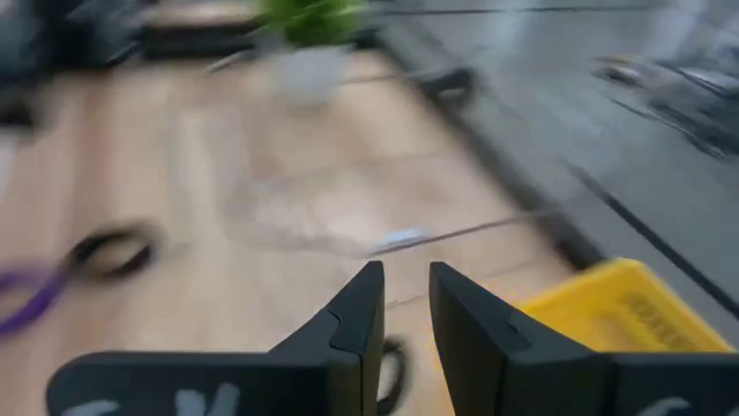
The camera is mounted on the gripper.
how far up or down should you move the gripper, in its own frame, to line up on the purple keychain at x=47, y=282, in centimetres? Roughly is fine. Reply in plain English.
The up/down move of the end effector in its own frame that lines it up with the purple keychain at x=47, y=282 is 7 cm down.

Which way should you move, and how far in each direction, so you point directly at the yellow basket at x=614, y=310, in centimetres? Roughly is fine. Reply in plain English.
The move is 15 cm to the right and 10 cm down.

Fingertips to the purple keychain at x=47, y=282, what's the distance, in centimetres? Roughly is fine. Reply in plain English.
About 25 cm straight-line.

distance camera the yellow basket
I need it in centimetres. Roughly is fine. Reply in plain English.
I'd say 25 cm.

